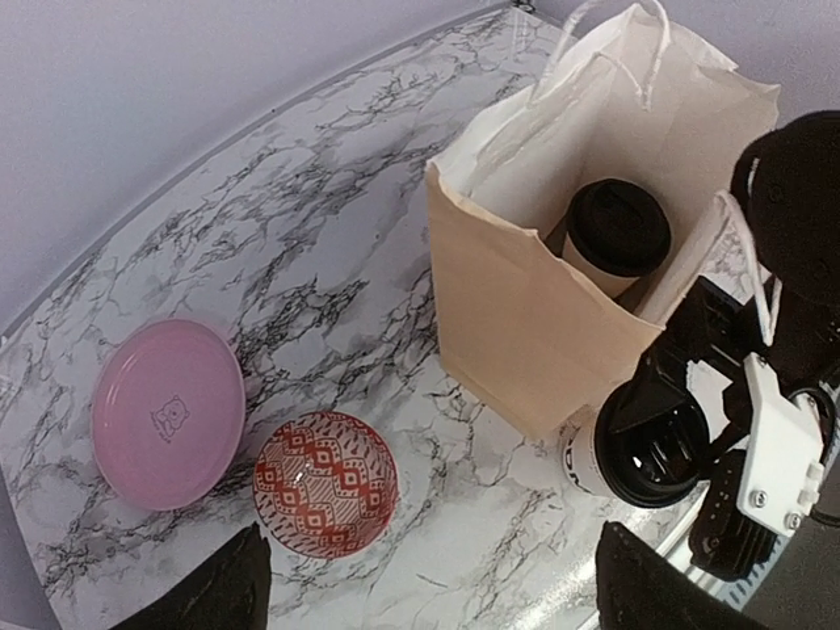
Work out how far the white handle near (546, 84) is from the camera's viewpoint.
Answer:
18.9 cm.
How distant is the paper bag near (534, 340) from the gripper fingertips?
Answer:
14.0 cm.
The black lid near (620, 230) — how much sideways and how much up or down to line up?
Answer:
Right: 14.4 cm and up: 2.2 cm.
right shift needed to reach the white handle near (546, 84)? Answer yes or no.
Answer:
Yes.
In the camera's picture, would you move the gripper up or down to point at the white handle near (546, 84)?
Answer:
Up.
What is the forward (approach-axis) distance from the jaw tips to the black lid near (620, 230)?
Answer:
25.0 cm.
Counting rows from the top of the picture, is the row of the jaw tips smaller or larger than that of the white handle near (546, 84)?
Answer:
Larger.
